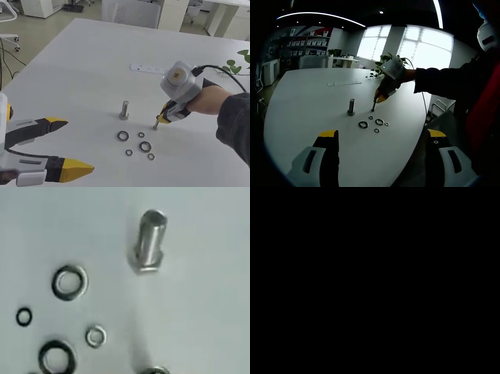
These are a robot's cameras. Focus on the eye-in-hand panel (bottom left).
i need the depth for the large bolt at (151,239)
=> 0.159 m
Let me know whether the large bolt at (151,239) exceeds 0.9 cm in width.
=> yes
